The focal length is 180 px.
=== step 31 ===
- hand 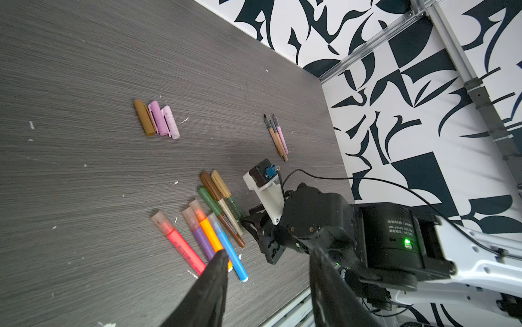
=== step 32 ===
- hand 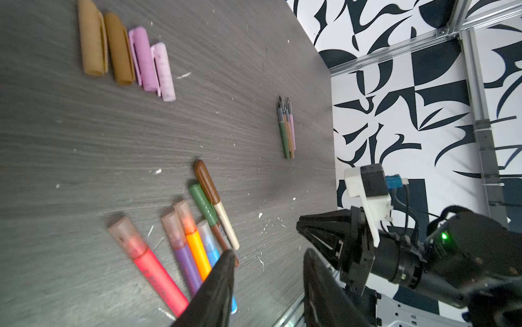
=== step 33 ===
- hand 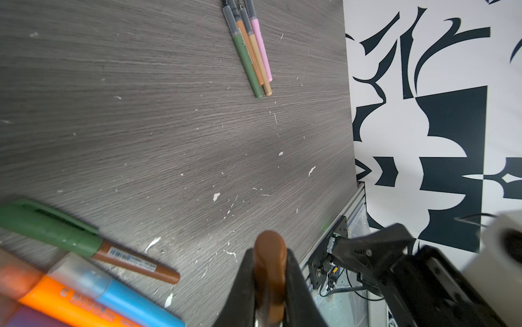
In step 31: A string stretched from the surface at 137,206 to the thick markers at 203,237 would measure one hundred eleven millimetres.
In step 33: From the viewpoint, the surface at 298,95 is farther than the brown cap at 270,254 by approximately two hundred ninety-five millimetres.
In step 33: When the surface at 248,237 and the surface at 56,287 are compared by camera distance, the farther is the surface at 248,237.
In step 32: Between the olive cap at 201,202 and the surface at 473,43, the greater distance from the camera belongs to the surface at 473,43.
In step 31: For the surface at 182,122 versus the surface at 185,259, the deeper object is the surface at 182,122.
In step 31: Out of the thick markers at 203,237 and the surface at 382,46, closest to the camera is the thick markers at 203,237.
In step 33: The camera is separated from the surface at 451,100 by four hundred seventy-five millimetres.
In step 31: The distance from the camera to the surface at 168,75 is three hundred sixty-seven millimetres.
